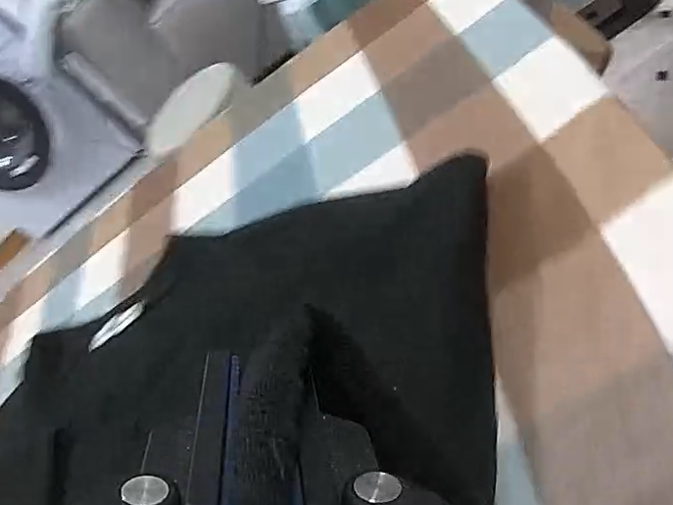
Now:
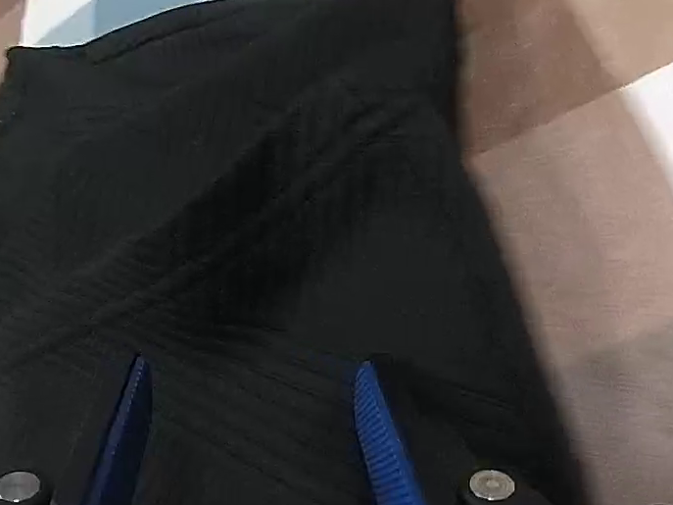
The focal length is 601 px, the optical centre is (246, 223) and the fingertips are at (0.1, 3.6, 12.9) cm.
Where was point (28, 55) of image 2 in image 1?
[185, 239]
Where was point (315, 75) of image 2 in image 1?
[391, 251]
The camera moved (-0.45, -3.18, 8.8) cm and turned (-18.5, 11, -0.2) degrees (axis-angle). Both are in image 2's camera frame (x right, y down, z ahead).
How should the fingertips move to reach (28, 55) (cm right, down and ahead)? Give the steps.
Same point in image 1: (185, 239)
Lens distortion: too large to triangulate
Estimated depth ≈ 30.7 cm
Right of the camera ≈ -12.0 cm
Down from the camera ≈ -9.3 cm
From the fingertips = (right, down, depth) − fingertips = (-12.0, -9.3, 30.7) − (0.1, 3.6, 12.9) = (-12.1, -12.9, 17.8) cm
Between the fingers? no
